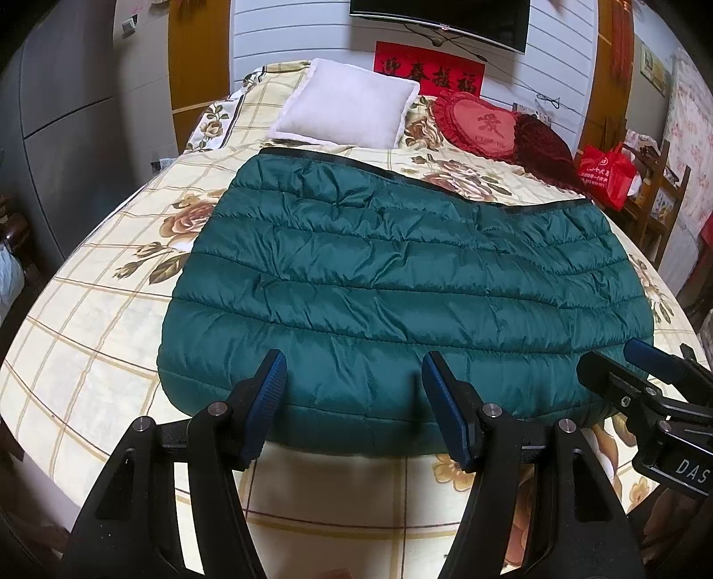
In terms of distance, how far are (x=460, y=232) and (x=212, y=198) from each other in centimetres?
44.0

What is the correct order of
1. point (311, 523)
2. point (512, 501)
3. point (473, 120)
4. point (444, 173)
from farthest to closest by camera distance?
point (473, 120) > point (444, 173) > point (311, 523) > point (512, 501)

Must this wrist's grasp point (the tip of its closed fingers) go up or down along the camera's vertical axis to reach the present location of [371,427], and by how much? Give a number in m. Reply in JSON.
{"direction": "down", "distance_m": 0.041}

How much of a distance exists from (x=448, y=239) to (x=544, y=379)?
0.13 m

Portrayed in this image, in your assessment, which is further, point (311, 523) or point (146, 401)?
point (146, 401)

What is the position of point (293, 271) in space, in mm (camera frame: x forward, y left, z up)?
(185, 41, 15)

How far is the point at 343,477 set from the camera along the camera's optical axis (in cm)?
16.1

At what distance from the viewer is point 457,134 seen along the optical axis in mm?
942

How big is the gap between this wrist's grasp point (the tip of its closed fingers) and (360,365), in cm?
1.4

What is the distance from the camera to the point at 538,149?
920 mm

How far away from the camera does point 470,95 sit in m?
0.90

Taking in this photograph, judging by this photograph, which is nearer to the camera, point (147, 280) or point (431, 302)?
point (431, 302)

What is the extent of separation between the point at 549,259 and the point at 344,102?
0.76 m

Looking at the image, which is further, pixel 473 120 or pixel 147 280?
pixel 473 120

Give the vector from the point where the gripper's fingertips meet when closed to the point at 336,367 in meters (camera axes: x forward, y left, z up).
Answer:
(0.011, 0.009, -0.005)

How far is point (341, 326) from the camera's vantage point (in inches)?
6.19

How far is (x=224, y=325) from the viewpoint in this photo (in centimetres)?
14.9

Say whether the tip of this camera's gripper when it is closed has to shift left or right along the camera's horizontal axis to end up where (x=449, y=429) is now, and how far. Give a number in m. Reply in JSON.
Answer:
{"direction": "right", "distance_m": 0.034}

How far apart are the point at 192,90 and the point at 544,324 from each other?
5.070 ft

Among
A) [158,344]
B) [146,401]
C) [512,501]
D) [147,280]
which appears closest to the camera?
[512,501]

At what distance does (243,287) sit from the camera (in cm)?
16.7

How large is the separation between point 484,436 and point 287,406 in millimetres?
105

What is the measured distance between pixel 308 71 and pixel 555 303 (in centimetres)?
101.8

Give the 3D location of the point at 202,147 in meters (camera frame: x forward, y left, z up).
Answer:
(0.738, 0.511, 0.494)

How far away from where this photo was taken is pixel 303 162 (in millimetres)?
230

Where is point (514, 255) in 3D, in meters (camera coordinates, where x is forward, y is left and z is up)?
(0.197, -0.133, 0.030)

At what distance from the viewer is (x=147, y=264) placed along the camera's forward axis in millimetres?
309
